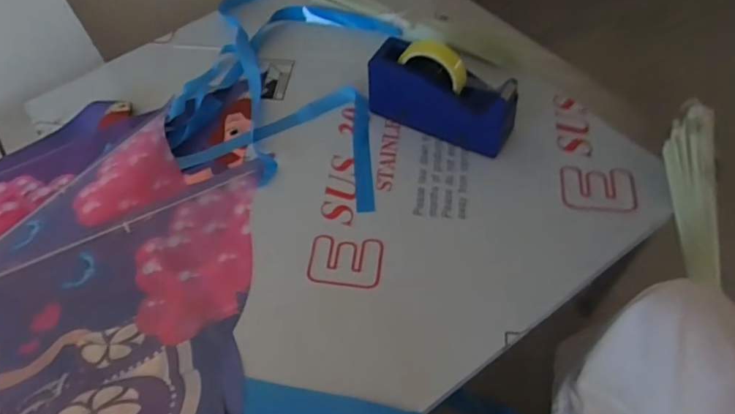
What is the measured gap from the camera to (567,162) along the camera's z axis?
2.404 feet

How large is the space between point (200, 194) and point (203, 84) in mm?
232

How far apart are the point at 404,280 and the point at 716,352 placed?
330 mm

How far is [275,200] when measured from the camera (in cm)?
72.2

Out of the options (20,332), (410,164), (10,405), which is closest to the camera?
(10,405)

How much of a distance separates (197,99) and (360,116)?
0.260 metres

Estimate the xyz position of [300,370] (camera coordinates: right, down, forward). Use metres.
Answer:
(-0.084, 0.203, 0.637)

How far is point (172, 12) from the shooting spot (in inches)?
50.48

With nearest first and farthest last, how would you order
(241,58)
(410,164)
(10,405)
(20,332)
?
(10,405), (20,332), (410,164), (241,58)

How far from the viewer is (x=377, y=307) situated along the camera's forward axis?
656 mm

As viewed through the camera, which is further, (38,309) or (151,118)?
(151,118)

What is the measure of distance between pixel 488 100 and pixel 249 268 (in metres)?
0.389

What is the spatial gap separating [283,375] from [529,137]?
1.563 ft

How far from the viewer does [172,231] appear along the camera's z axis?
69.1 cm

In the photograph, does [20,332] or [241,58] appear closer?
[20,332]

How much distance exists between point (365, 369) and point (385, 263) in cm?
13.4

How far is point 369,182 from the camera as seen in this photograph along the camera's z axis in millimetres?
733

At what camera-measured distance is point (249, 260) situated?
67.0 cm

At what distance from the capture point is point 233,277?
25.76 inches

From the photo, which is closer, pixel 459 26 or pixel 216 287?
pixel 216 287

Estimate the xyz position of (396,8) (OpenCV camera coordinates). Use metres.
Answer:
(0.051, -0.353, 0.940)

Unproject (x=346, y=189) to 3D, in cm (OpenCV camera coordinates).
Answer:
(-3.0, -2.5, 73.1)

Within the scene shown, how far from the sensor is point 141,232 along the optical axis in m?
0.686
